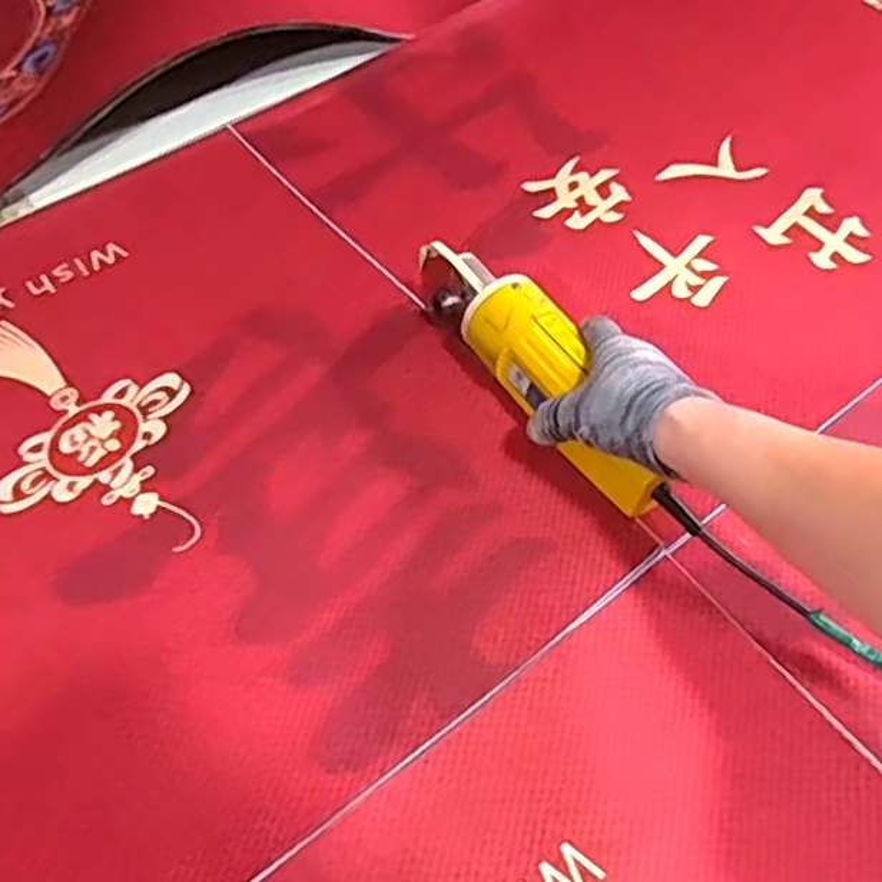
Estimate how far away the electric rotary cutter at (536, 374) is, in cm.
54.2
